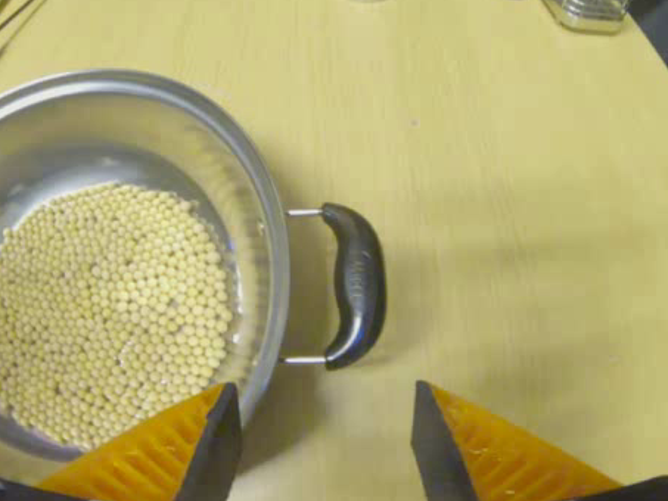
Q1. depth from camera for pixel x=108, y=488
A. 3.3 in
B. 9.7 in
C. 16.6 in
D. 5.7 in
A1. A

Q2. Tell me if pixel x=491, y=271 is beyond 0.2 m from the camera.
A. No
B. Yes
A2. B

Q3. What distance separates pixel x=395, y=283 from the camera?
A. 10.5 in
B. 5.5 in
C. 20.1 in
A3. A

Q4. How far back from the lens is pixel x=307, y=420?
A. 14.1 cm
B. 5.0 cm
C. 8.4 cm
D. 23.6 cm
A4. D

